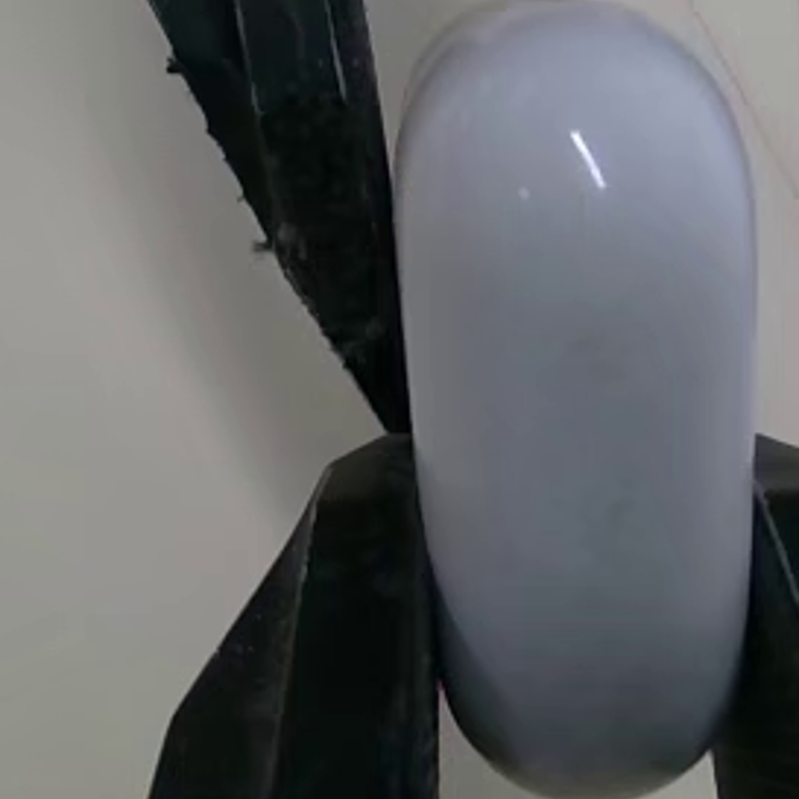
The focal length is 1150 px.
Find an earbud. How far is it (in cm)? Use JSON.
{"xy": [572, 179], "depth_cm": 6.4}
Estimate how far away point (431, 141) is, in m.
0.07
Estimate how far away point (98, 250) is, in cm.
20.4
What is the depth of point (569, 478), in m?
0.07
